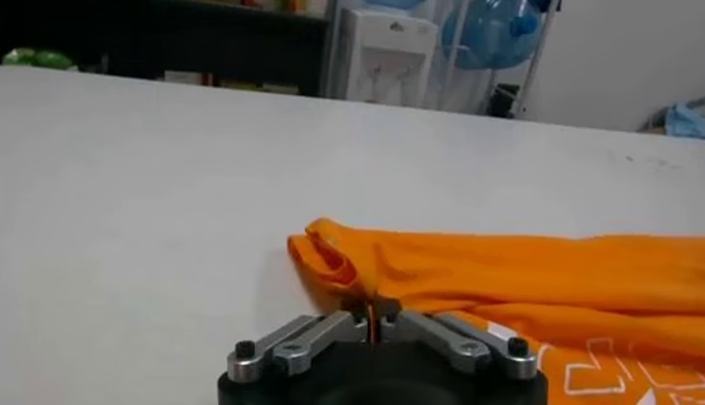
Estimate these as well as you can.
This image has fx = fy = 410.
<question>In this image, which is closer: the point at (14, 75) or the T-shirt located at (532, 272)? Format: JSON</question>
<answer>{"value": "T-shirt located at (532, 272)"}</answer>
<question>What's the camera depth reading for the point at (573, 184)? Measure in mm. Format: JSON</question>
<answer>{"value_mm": 454}</answer>
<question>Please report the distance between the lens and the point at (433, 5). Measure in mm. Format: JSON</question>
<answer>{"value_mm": 1744}</answer>
